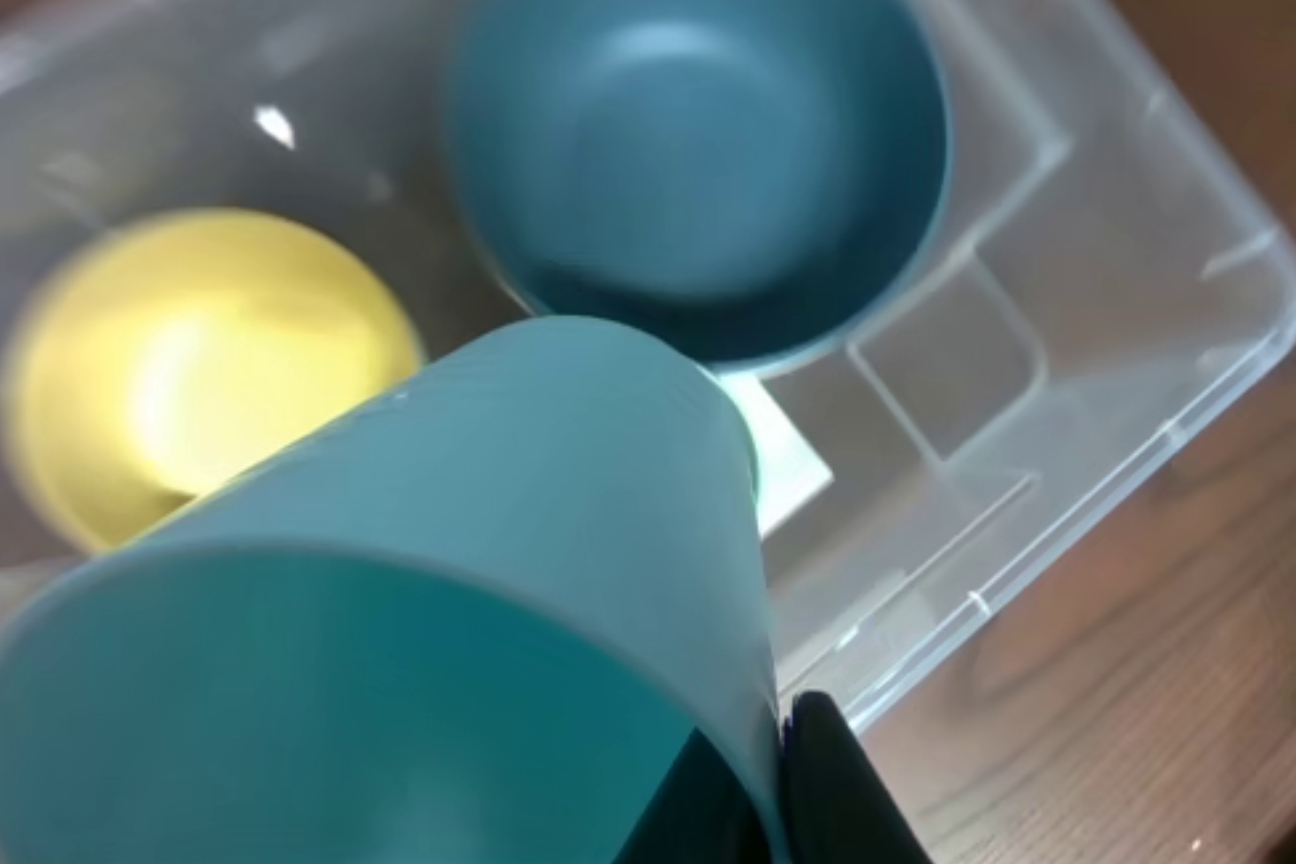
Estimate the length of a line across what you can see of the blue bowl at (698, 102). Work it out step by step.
Actual span ≈ 16.5 cm
Edge pixels: (451, 160), (947, 160)
Span in the image = 947 − 451 = 496 px
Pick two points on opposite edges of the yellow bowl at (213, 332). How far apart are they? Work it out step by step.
Actual span ≈ 11.7 cm
Edge pixels: (7, 452), (348, 253)
Span in the image = √((348 − 7)² + (452 − 253)²) = 395 px
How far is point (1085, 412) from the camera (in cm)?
40.1
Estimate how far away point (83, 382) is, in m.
0.284
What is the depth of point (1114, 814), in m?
0.380
